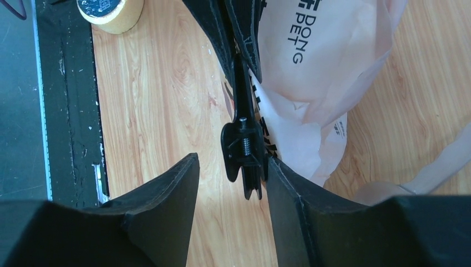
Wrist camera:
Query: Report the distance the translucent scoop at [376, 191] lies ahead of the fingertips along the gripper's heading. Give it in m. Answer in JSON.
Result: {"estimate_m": 0.033}
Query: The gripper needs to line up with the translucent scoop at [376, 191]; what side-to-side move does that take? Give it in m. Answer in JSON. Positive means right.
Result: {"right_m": 0.161}
